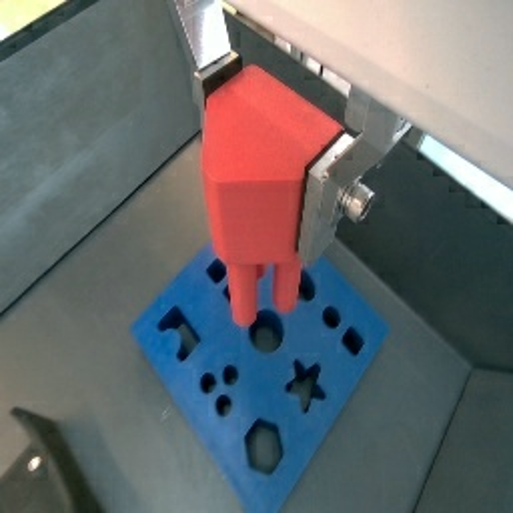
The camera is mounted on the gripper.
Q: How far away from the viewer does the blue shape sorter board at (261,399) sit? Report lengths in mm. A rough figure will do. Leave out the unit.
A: 353
